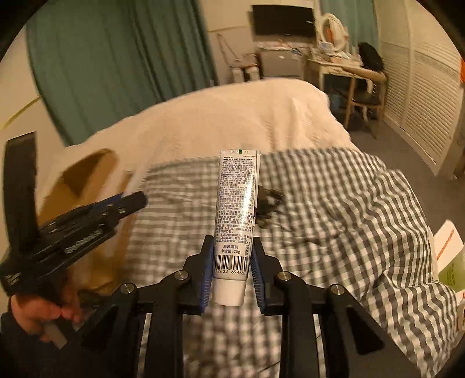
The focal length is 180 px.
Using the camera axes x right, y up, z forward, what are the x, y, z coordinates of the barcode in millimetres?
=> (-5, -40, 101)
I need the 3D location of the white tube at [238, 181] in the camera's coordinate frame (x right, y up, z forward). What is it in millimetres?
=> (3, 8, 110)
